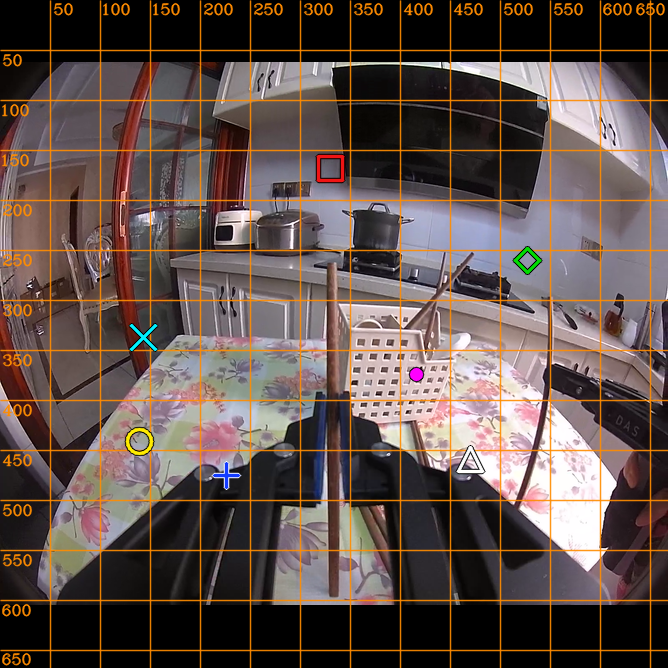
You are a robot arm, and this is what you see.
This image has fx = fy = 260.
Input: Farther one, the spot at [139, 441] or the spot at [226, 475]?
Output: The spot at [139, 441]
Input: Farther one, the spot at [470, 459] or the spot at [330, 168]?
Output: The spot at [330, 168]
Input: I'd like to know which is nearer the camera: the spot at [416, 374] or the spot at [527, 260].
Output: The spot at [416, 374]
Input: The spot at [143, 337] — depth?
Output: 45.4 inches
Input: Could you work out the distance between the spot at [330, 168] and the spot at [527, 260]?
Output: 45.9 inches
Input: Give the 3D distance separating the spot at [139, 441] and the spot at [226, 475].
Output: 12.1 inches
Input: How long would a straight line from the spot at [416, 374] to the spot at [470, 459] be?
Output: 5.7 inches
